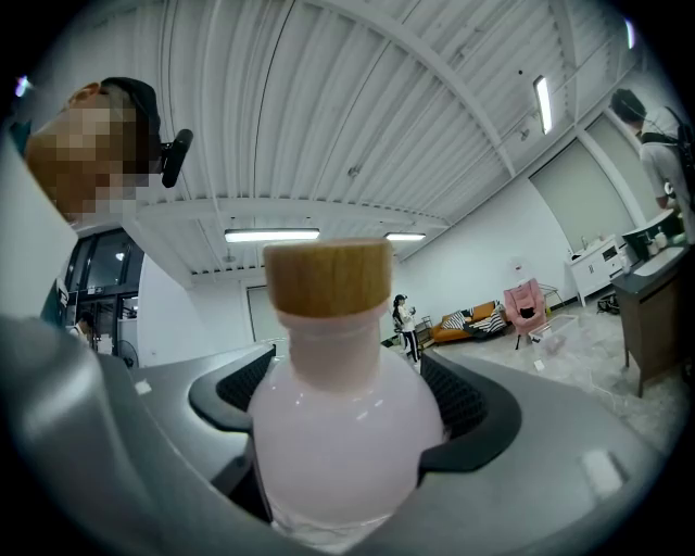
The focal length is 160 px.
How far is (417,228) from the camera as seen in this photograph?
3865mm

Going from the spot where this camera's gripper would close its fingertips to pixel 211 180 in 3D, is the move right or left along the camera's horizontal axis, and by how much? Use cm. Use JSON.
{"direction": "left", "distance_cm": 133.6}

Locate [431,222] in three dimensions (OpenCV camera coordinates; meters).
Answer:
(1.900, -1.172, 3.441)

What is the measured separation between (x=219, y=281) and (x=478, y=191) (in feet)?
19.648

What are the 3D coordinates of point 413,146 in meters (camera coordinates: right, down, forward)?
(0.797, -1.567, 1.652)

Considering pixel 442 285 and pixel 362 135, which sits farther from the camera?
pixel 442 285

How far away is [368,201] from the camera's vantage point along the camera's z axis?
2.456 m

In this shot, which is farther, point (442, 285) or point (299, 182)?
point (442, 285)

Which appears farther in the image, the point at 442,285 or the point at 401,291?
the point at 401,291

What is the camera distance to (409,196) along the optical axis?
2.590 meters

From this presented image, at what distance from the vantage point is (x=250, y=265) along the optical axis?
10.465 ft

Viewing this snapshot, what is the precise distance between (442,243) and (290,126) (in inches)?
174.09

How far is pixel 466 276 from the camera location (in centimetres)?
371.3

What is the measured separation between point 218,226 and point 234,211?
54.0 centimetres

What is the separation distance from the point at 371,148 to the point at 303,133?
774 mm

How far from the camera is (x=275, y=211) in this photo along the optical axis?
1855 mm

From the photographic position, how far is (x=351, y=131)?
1.358 metres

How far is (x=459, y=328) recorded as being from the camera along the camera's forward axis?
3.367m

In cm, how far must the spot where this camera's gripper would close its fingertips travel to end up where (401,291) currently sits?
519.3

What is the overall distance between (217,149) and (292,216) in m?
1.321

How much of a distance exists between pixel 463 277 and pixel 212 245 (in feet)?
17.953

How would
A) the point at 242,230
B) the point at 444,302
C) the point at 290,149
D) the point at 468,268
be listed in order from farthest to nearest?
the point at 444,302
the point at 468,268
the point at 242,230
the point at 290,149

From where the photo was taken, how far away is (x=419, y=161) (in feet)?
6.218

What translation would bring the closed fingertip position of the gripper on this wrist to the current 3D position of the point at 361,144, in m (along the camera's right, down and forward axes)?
(0.146, -1.456, 1.424)

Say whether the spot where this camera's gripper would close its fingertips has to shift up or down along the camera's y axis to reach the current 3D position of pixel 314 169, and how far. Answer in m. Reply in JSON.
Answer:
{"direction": "up", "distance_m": 1.233}

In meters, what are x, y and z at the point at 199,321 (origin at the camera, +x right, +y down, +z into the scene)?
(-3.000, 0.980, 2.575)

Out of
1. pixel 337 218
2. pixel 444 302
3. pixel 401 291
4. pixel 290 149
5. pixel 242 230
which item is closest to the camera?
pixel 290 149
